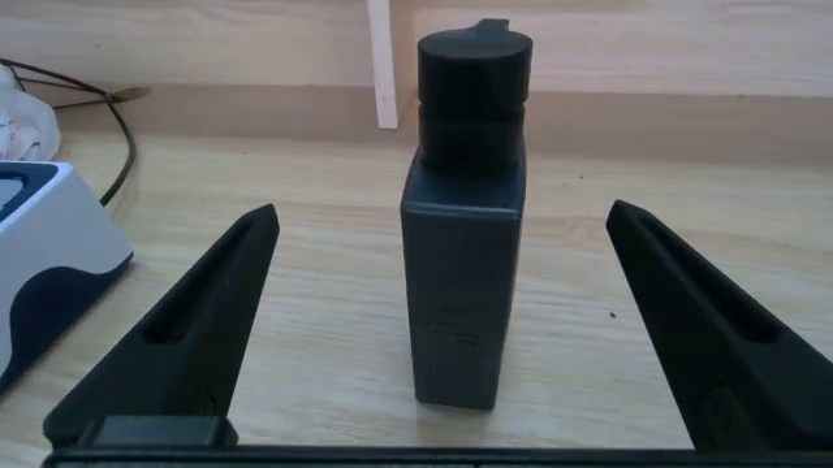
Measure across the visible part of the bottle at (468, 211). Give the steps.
True span ≈ 3.1 cm
Opposite edges: (401, 205), (521, 217)
Span in the image = √((521 - 401)² + (217 - 205)²) = 121 px
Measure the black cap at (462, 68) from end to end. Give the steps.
True span ≈ 2.7 cm
Opposite edges: (419, 68), (529, 68)
Span in the image = 529 - 419 = 110 px
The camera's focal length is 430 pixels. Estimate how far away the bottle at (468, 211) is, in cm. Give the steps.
Distance from the camera = focal length · true span / span in the image = 430 · 3.1 / 121 = 11.0 cm
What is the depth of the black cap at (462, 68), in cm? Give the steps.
Distance from the camera = focal length · true span / span in the image = 430 · 2.7 / 110 = 10.6 cm
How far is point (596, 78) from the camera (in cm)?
39.1
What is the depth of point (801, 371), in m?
0.07
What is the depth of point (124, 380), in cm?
6.8
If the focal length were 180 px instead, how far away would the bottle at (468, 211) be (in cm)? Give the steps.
Distance from the camera = focal length · true span / span in the image = 180 · 3.1 / 121 = 4.6 cm
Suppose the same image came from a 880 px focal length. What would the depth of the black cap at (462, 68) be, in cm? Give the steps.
Distance from the camera = focal length · true span / span in the image = 880 · 2.7 / 110 = 21.6 cm
